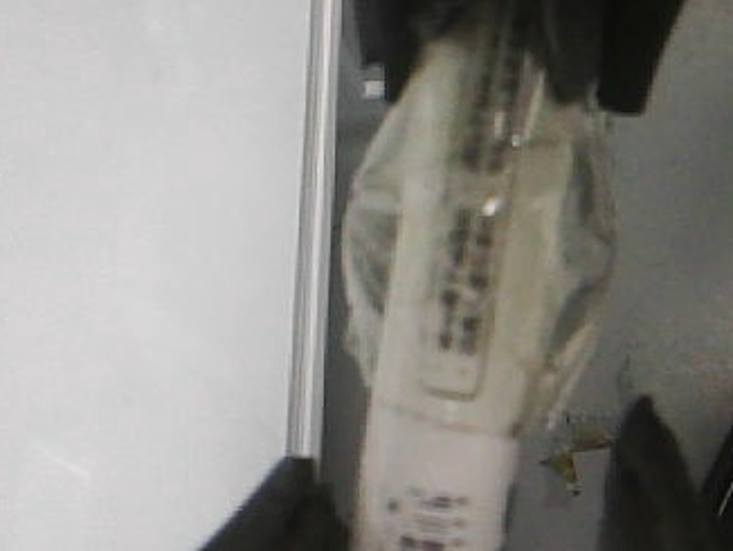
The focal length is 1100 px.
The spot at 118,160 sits 43.0 centimetres from the camera.
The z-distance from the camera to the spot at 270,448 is 45.4 centimetres.
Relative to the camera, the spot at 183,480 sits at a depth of 42.3 centimetres.
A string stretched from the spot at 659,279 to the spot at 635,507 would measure 108.0 centimetres.
